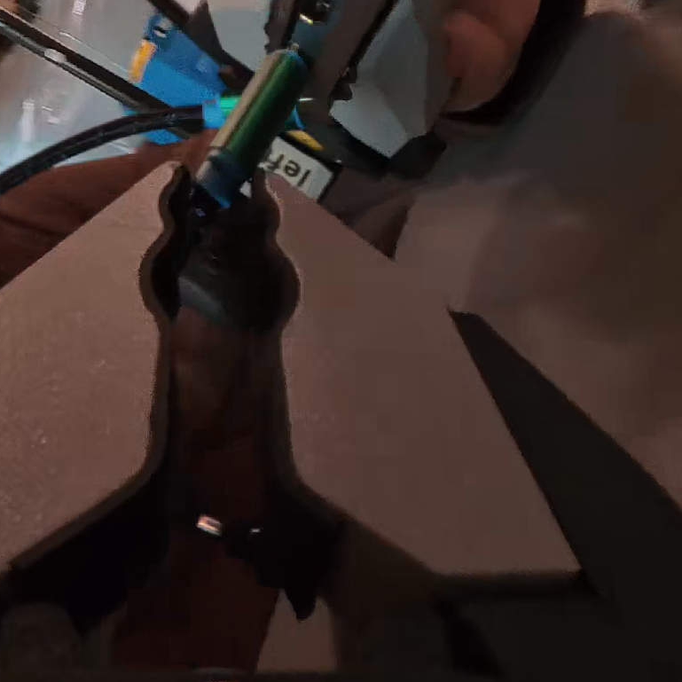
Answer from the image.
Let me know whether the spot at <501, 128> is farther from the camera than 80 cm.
No

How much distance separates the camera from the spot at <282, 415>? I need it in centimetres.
Approximately 8.2 cm

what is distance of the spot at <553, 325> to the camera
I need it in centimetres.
Approximately 24.8 cm

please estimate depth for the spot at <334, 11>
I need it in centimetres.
Approximately 12.5 cm

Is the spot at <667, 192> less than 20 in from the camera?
Yes

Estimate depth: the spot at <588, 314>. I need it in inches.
Approximately 9.3 in

